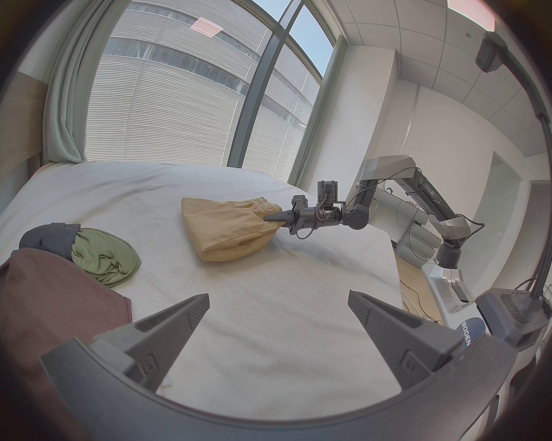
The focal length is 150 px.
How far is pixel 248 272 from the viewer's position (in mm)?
285

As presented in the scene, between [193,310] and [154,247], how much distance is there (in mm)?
257

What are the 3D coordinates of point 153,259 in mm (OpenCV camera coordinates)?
(-225, 71, 219)

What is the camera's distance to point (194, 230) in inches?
11.17

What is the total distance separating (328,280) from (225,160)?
1482mm

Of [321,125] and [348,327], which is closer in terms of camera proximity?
[348,327]

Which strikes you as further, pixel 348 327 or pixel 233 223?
pixel 233 223

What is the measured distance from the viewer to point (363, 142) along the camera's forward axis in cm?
164.3

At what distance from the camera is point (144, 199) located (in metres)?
0.362

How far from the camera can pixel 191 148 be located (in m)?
1.079

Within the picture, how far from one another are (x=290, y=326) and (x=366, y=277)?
31.4cm

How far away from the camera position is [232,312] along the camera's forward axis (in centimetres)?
20.0

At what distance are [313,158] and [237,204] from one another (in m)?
1.914

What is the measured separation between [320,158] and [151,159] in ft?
6.450

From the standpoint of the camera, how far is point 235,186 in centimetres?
77.8

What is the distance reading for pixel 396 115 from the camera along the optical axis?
1.734 metres

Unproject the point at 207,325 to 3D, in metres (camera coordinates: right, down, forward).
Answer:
(-0.095, 0.145, 0.168)

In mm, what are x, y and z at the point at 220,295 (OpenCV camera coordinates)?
(-91, 122, 219)

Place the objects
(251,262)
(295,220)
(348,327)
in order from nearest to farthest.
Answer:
(348,327)
(251,262)
(295,220)

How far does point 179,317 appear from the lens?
0.059 meters

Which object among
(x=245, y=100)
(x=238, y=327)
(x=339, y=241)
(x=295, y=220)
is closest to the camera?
(x=238, y=327)

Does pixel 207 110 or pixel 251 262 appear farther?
pixel 207 110

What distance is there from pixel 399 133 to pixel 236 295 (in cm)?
306.9
